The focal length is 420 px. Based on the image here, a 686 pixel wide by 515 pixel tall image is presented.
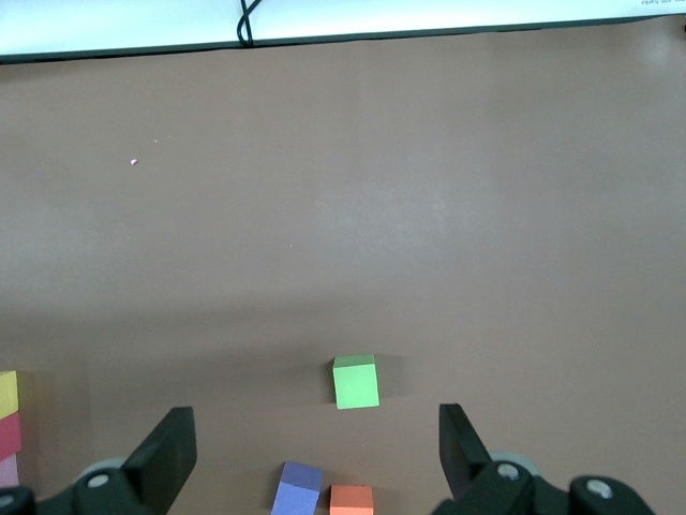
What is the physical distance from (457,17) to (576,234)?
38.0 cm

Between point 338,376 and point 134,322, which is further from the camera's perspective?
point 134,322

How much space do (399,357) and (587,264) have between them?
1.072ft

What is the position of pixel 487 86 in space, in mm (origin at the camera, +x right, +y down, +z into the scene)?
(218, -266, 635)

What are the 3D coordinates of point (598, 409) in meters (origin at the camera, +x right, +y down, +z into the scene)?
(0.395, 0.234, 0.642)

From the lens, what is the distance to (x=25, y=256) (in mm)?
630

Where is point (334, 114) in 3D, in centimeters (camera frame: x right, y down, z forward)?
(-1.6, -22.1, 63.3)

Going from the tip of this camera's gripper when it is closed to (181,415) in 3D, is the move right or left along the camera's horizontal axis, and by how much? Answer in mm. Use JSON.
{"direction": "left", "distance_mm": 44}

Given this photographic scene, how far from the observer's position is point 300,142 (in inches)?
24.92

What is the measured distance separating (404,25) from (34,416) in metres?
0.827

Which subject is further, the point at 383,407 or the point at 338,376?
the point at 383,407

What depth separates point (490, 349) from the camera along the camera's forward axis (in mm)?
639

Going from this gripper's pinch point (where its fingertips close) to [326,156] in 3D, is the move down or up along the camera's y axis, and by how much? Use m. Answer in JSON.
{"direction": "up", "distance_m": 0.217}

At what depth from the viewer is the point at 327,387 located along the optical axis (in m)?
0.637

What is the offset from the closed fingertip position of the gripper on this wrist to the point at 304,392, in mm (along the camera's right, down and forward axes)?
(-51, 144, 473)

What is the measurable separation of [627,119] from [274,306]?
0.617 meters

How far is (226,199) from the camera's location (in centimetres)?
63.3

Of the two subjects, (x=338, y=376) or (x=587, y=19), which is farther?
(x=587, y=19)

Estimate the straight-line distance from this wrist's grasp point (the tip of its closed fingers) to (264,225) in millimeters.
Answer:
496

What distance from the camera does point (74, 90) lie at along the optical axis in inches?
24.72

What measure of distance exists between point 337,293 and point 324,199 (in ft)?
0.477

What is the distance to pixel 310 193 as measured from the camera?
63.4 centimetres

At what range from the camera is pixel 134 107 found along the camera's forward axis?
63.0 centimetres

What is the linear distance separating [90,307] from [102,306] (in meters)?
0.018

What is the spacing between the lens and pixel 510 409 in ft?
2.100
